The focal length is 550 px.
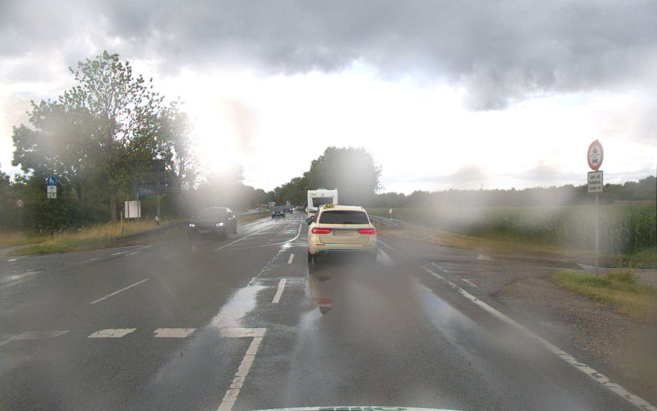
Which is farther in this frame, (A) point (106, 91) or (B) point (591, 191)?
(A) point (106, 91)

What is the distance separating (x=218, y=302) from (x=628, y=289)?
8152 mm

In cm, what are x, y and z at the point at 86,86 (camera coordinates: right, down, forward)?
(-1725, -772, 3855)

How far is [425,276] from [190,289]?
4919 millimetres

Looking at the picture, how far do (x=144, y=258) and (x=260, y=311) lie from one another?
9869 millimetres

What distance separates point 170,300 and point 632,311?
7231 millimetres

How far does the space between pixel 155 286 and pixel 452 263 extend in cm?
760

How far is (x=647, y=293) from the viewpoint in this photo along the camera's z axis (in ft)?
36.0

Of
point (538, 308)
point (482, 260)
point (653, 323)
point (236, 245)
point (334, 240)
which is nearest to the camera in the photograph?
point (653, 323)

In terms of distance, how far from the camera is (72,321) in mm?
7348

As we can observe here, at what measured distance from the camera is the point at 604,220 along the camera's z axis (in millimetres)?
22907

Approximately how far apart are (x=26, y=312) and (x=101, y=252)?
40.4ft

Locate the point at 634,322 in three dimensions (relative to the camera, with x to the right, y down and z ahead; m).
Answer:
(4.24, 1.61, 7.79)

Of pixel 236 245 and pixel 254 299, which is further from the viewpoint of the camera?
pixel 236 245

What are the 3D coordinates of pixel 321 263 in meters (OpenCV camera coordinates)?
(-0.32, 1.48, 14.00)

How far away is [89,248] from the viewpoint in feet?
71.7

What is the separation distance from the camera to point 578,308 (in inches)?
341

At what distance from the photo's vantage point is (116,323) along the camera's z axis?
23.5 ft

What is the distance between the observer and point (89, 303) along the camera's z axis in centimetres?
874

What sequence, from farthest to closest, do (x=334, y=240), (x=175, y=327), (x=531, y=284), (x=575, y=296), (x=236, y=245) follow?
(x=236, y=245)
(x=334, y=240)
(x=531, y=284)
(x=575, y=296)
(x=175, y=327)

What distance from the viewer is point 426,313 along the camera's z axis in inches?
313

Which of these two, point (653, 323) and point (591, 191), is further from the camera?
point (591, 191)

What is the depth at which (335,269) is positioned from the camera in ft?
43.8
